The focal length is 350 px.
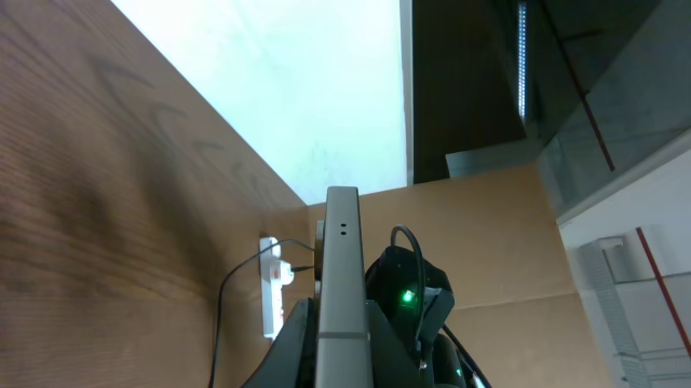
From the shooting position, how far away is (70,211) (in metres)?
0.33

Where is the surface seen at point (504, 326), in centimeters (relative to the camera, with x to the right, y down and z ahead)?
(43.9, 37.0, 97.7)

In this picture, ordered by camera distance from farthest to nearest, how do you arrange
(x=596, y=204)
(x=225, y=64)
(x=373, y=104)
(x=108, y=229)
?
(x=596, y=204)
(x=373, y=104)
(x=225, y=64)
(x=108, y=229)

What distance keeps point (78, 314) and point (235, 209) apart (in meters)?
0.38

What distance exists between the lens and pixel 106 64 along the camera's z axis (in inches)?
15.88

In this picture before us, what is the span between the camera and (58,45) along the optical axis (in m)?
0.34

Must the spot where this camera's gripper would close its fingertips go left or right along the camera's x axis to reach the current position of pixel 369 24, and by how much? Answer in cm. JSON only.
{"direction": "right", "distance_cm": 3.3}

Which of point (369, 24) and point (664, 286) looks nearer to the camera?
point (369, 24)

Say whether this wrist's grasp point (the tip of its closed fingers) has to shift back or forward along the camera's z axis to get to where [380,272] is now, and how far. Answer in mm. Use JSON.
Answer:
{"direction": "forward", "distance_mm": 195}

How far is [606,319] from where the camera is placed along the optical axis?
275.7 cm

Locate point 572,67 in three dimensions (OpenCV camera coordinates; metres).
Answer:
(1.663, -0.942, 2.572)

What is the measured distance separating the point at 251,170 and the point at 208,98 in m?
0.20

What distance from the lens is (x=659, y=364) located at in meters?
2.42

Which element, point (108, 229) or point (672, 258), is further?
point (672, 258)

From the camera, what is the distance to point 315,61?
22.92 inches

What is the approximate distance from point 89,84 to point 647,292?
333.8 centimetres

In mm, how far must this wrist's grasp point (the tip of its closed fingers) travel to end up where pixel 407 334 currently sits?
216

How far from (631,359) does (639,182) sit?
1823 mm

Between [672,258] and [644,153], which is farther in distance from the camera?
[672,258]

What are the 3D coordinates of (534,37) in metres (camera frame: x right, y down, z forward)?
(1.550, -1.307, 2.885)

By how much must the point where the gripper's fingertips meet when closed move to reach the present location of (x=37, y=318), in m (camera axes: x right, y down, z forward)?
(-0.252, 0.067, 0.187)

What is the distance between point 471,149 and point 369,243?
439mm

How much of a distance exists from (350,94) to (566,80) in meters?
2.64

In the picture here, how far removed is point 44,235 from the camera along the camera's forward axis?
29.9 centimetres

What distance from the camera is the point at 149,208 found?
1.436 ft

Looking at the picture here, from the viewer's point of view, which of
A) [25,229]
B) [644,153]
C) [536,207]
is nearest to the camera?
[25,229]

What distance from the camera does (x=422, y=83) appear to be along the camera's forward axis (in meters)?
0.87
